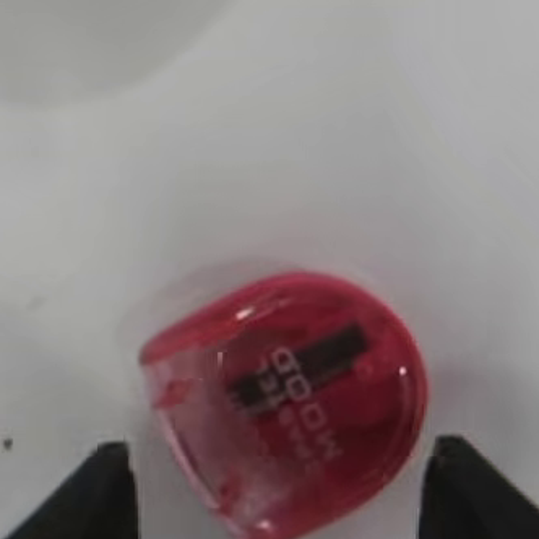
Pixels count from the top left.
how far away is the red pencil sharpener at (x=288, y=400) from the camera in this shot
Use a full sentence.

From the viewpoint of this photo, the red pencil sharpener at (x=288, y=400) is 0.117 meters away.

How far should the jaws open to grab the red pencil sharpener at (x=288, y=400)? Use a full sentence.

Edge to edge, the red pencil sharpener at (x=288, y=400) spans 0.041 meters.

